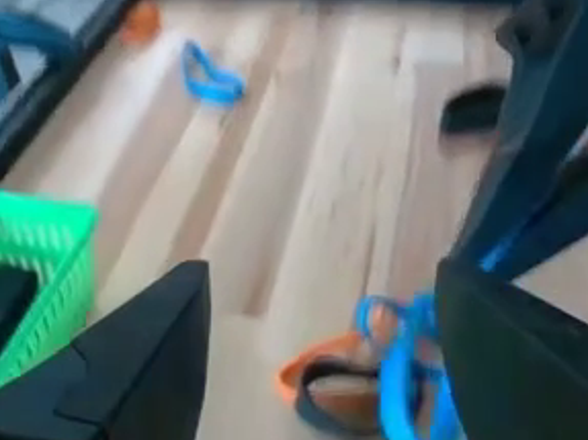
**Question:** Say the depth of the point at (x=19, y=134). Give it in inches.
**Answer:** Roughly 16.7 inches from the viewpoint.

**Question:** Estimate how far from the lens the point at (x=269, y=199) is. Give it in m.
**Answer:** Its depth is about 0.387 meters.

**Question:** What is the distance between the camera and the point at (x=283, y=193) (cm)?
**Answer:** Maybe 39.1 centimeters.

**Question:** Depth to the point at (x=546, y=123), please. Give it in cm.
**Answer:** It's about 16.1 centimeters away.

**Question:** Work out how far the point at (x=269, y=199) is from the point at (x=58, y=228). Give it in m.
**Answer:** Around 0.124 meters, point to point.

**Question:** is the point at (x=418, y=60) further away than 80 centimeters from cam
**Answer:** No

